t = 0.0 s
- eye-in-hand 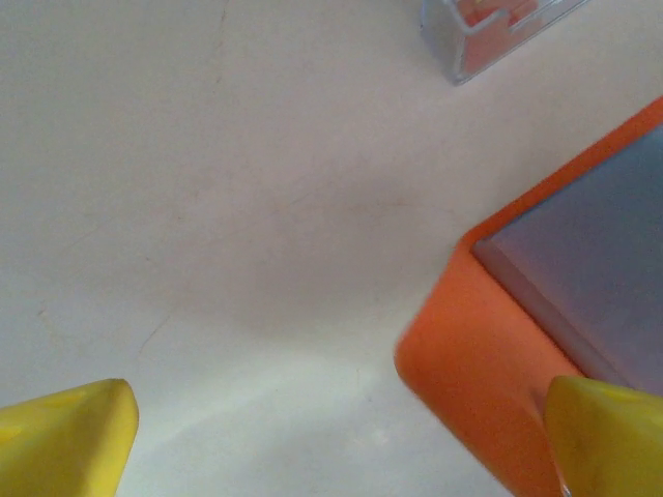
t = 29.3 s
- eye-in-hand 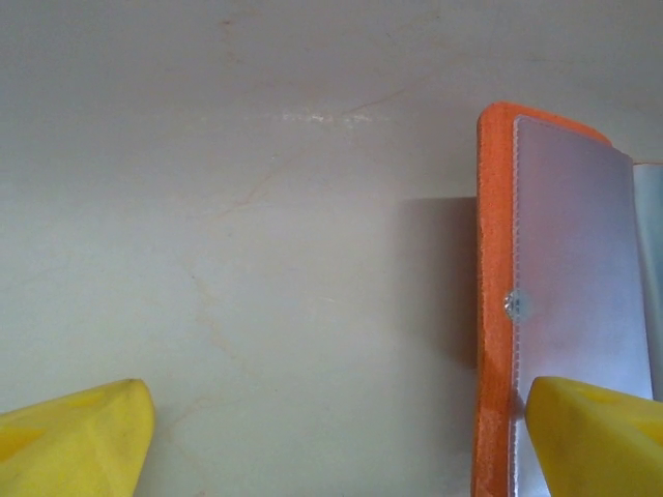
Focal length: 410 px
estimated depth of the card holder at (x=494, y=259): 98 mm
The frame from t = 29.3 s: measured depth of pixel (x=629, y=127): 147 mm
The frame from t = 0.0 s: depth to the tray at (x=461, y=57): 127 mm
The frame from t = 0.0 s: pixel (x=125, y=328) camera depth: 161 mm
